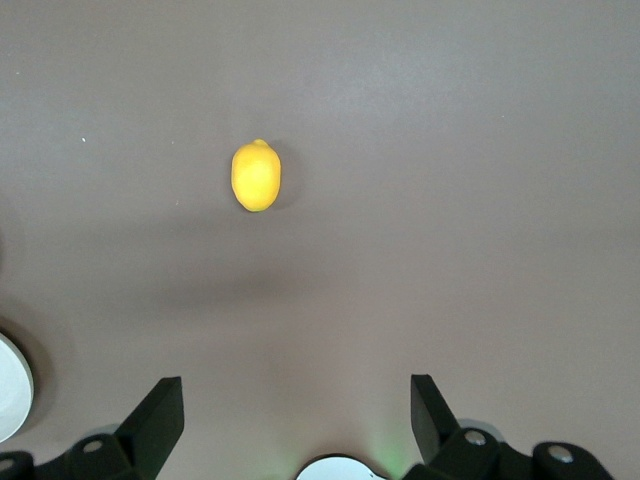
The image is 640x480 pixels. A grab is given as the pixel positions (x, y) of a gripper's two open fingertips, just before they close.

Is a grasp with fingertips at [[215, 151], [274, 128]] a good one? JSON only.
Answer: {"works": false, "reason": "slips"}

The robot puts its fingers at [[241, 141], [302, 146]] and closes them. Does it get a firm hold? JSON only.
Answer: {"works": false, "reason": "slips"}

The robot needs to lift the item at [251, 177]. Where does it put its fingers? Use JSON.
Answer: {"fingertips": [[226, 175], [289, 175]]}

